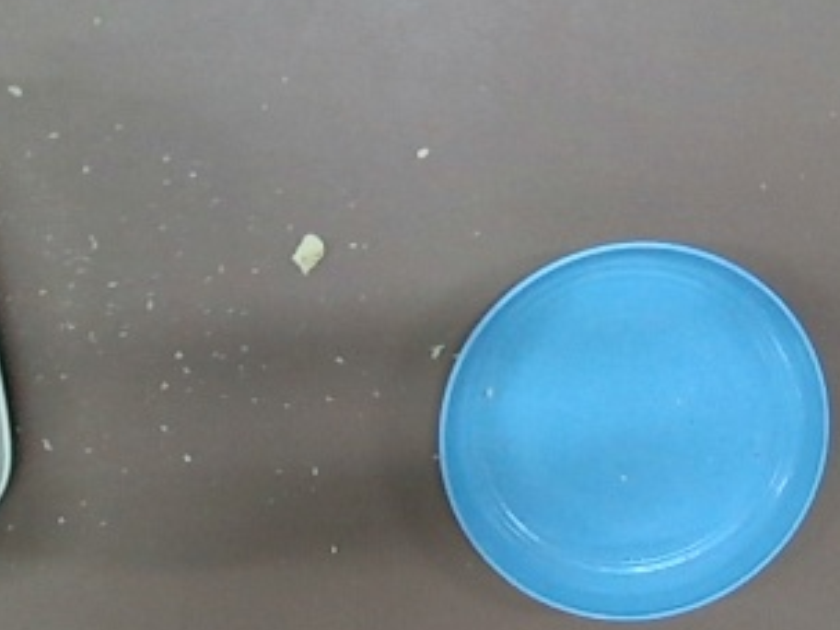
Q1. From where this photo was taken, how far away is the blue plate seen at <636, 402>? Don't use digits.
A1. fifty-six centimetres

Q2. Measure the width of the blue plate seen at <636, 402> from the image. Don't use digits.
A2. twenty centimetres

